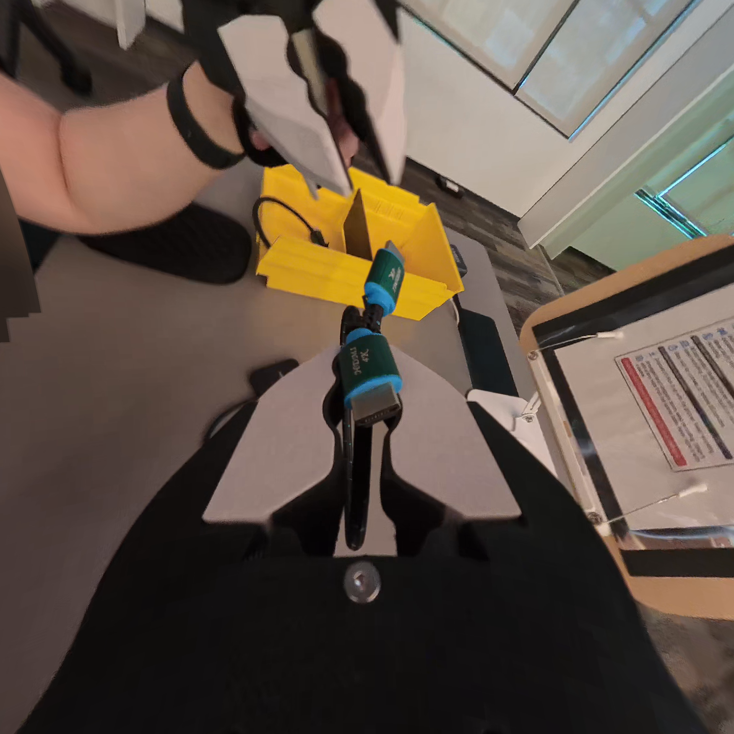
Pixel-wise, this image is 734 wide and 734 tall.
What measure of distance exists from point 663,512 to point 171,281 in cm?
57.3

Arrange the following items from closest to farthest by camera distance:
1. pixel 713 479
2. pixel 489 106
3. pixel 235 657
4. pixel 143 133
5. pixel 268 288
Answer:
pixel 235 657, pixel 143 133, pixel 713 479, pixel 268 288, pixel 489 106

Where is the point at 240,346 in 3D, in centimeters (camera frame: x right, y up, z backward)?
(-15.4, 2.5, -37.4)

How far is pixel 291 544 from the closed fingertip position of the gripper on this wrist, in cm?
9.6

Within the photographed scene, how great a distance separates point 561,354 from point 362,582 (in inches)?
16.56

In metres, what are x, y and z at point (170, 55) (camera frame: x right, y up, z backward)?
(-1.176, 1.863, -1.841)

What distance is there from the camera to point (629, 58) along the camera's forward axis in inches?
89.49

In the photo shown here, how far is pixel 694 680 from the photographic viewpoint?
1.40 m

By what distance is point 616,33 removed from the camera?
7.063 ft

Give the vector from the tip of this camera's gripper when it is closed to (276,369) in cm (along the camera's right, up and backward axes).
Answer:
(-10.8, -0.9, -22.7)

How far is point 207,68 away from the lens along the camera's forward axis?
5.21 inches

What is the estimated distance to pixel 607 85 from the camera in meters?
2.40

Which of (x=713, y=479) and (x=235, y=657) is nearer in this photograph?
(x=235, y=657)

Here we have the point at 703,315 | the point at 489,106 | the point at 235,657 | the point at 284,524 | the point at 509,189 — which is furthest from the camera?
the point at 509,189

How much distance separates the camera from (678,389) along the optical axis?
0.31 metres

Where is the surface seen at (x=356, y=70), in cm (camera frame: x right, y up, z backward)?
(-0.4, 12.0, -12.5)

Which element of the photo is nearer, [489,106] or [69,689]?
[69,689]

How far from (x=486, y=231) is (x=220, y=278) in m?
2.97

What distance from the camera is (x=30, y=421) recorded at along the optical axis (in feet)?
0.84

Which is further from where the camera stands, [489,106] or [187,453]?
[489,106]

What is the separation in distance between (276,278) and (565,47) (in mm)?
3187

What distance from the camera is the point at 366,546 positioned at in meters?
0.33

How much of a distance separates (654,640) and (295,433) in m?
2.24

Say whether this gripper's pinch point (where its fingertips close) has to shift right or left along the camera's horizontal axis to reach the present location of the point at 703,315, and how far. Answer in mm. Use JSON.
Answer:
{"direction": "right", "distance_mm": 343}

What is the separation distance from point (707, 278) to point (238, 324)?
520 mm

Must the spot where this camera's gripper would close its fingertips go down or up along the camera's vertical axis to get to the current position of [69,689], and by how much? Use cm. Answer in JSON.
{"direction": "down", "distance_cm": 5.1}

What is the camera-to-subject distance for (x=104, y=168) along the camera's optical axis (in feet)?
0.86
